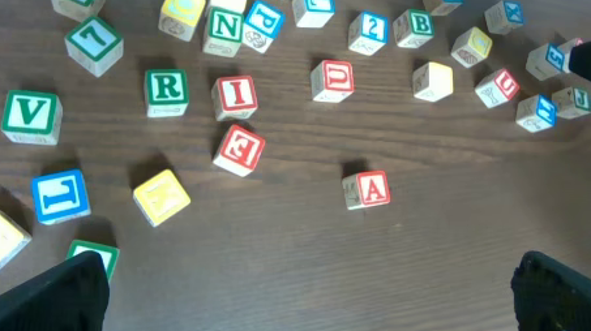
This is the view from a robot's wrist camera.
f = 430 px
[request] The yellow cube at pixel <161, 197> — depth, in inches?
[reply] It's roughly 12.1 inches from the lens.
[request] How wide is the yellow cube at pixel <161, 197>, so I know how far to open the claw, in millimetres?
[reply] Roughly 30 millimetres.
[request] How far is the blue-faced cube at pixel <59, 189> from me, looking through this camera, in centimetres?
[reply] It's roughly 28.3 centimetres from the lens.
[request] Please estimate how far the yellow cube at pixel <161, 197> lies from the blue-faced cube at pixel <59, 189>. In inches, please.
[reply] Straight line: 2.6 inches.
